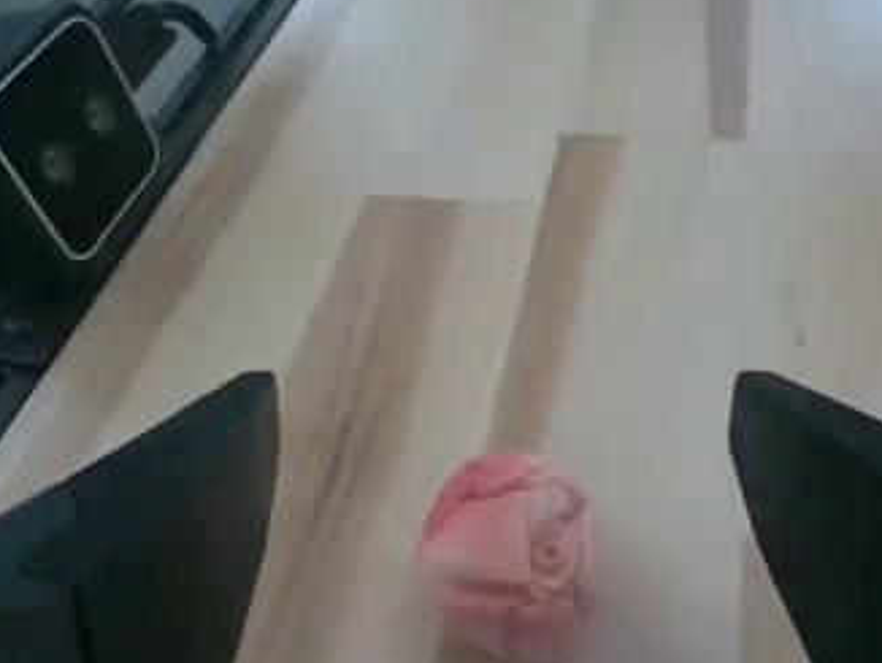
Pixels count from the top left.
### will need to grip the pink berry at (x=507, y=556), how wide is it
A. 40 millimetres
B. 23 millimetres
B

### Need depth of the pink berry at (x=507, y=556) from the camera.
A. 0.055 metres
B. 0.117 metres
B

